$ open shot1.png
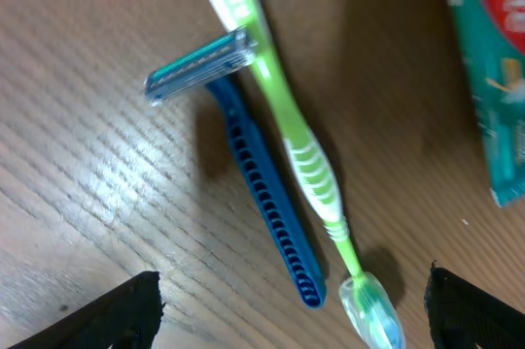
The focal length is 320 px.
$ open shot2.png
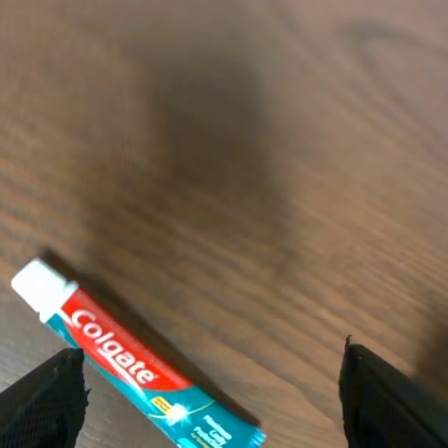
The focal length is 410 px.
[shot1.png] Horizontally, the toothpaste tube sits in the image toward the right.
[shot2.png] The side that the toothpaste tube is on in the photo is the left.
